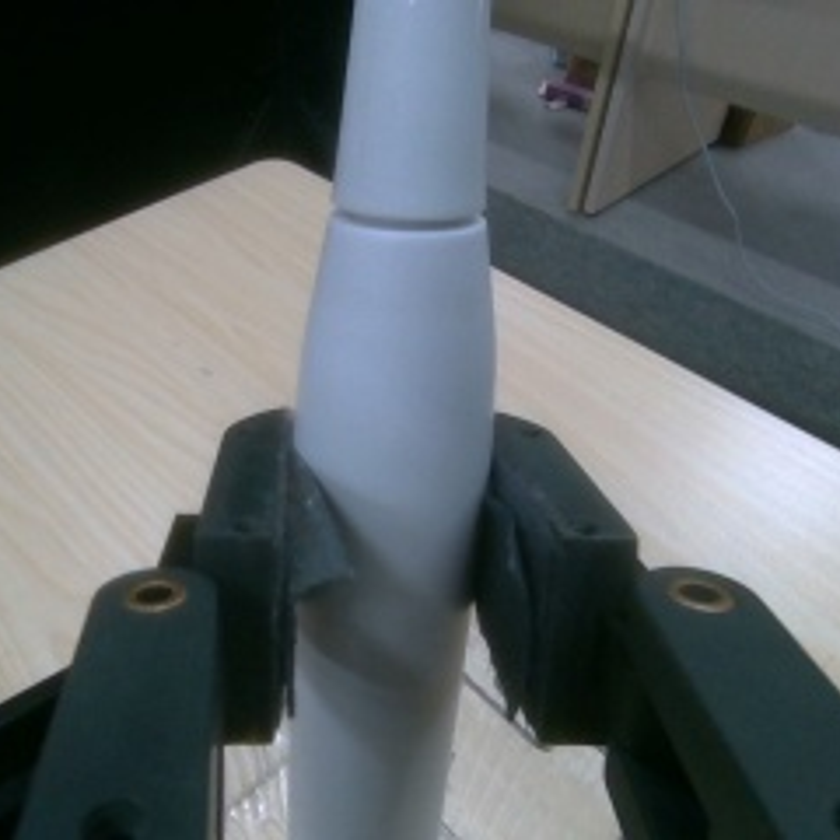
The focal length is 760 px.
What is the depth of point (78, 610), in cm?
34.0
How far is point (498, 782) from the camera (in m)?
0.284
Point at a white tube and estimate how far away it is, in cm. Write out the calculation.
Location: (397, 355)
Edge pixels: (299, 419), (491, 421)
Apparent size = √((491 - 299)² + (421 - 419)²) = 192 px
Real size ≈ 2.2 cm
Depth = focal length × real size / apparent size = 760 × 2.2 / 192 = 8.7 cm
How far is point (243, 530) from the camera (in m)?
0.075
